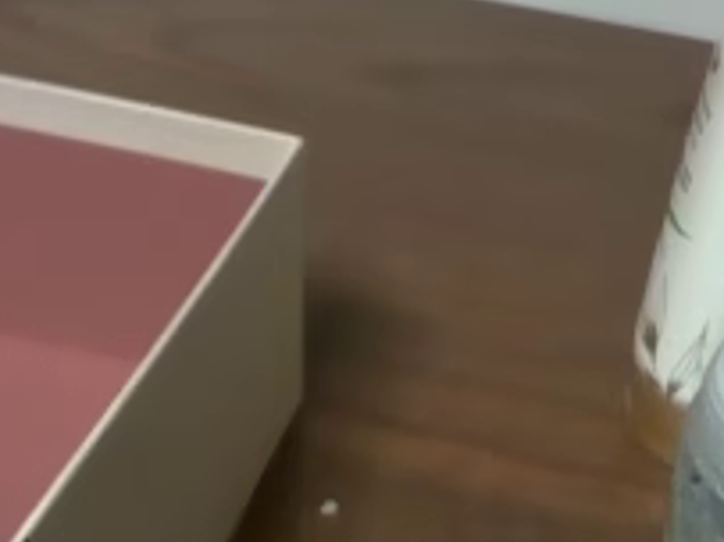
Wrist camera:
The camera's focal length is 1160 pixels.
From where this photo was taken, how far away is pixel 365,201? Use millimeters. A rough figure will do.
449 millimetres
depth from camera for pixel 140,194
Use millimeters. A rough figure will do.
331 millimetres
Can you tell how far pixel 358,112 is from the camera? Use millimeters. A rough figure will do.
502 millimetres
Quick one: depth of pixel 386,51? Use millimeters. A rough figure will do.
547 millimetres
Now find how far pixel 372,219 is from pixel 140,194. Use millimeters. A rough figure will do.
126 millimetres
